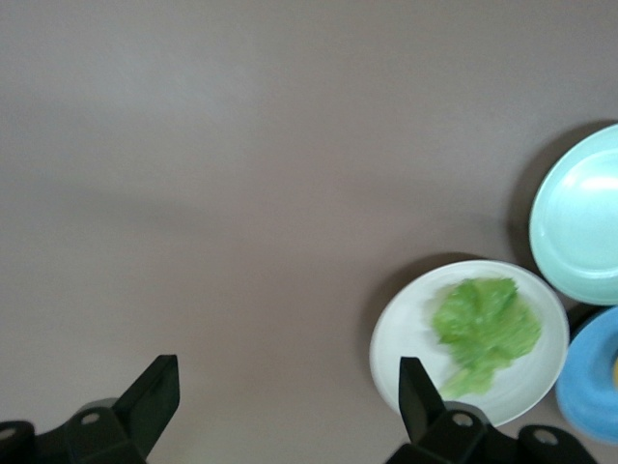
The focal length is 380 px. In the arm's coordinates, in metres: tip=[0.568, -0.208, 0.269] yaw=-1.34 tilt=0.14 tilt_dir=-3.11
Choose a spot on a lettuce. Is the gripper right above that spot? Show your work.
Lettuce: at (487, 326)
Spot straight below the gripper: (309, 237)
Offset right in the image ≈ 0.206 m
Offset up in the image ≈ -0.106 m
Image right, in the arm's axes = (cos(yaw), sin(yaw)) = (cos(-1.34), sin(-1.34)) = (0.229, -0.973)
Image up, in the arm's axes = (-sin(yaw), cos(yaw)) = (0.973, 0.229)
Move = offset right · image right + offset up · image up = 0.206 · (0.229, -0.973) + (-0.106) · (0.973, 0.229) = (-0.056, -0.225) m
New position = tip + move = (0.568, -0.208) + (-0.056, -0.225) = (0.512, -0.433) m
Distance to move = √((-0.056)² + (-0.225)²) = 0.232 m
Lined up (within 0.02 m)? 0.232 ≥ 0.02, so no
